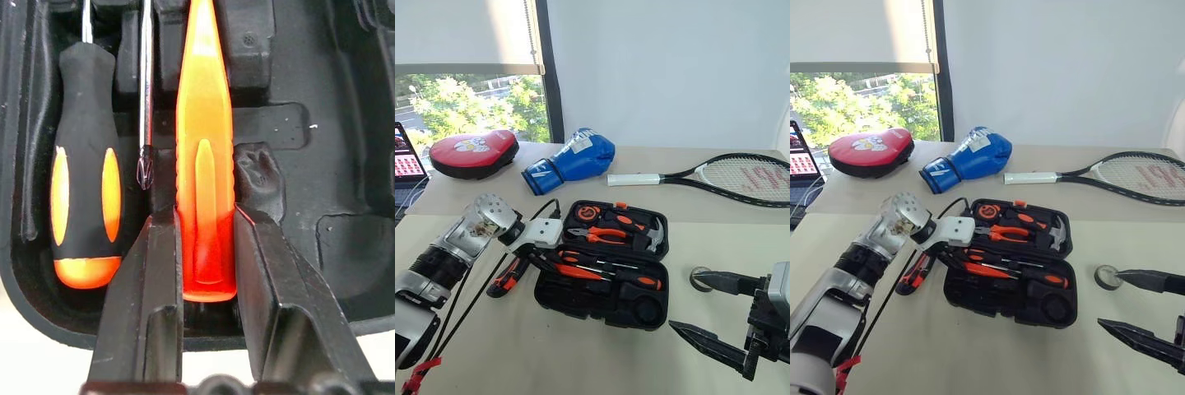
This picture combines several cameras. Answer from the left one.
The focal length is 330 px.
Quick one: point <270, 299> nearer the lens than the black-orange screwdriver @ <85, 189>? yes
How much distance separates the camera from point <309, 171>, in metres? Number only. 0.125
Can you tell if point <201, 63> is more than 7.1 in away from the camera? no
